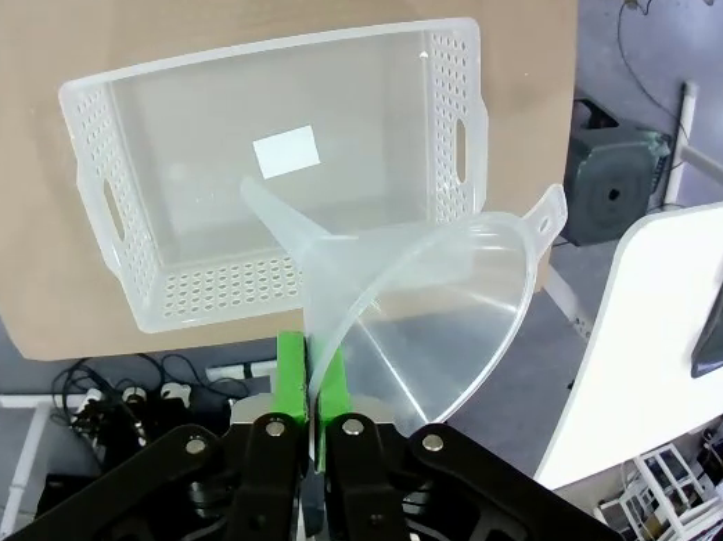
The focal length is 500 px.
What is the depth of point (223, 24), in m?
0.360
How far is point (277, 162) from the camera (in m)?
0.421
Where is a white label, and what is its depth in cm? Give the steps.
Pixel: (286, 152)
Endpoints: (258, 160), (314, 144)
Apparent size = √((314 - 258)² + (160 - 144)²) = 58 px
Real size ≈ 4.9 cm
Depth = focal length × real size / apparent size = 500 × 4.9 / 58 = 42.2 cm
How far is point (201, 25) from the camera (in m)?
0.359
